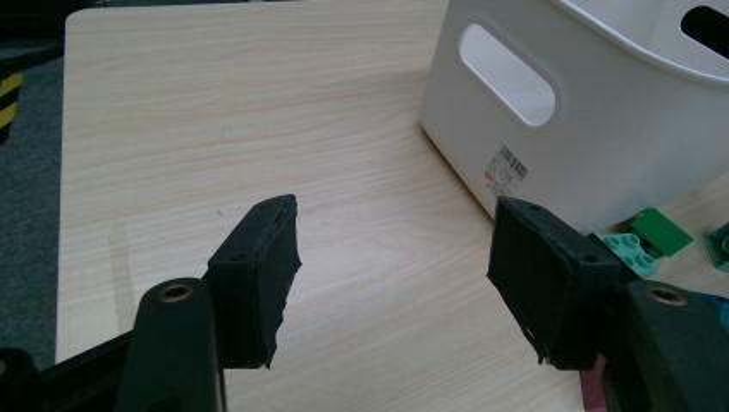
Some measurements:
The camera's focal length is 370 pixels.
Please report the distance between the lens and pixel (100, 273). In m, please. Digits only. 0.211
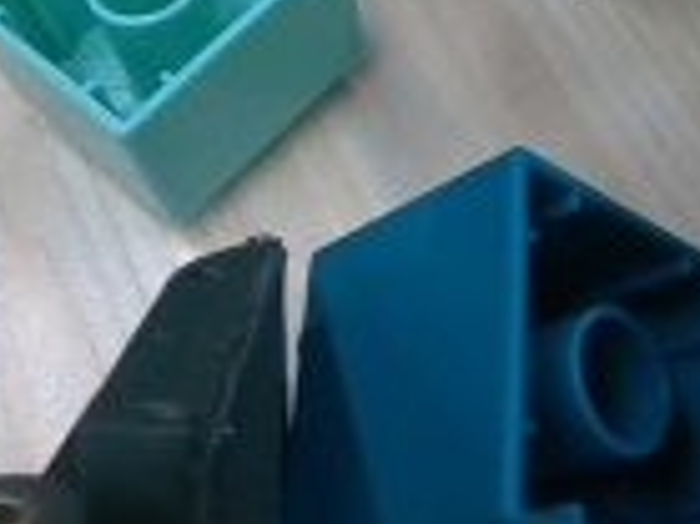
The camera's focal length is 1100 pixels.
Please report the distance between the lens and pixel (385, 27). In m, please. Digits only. 0.138
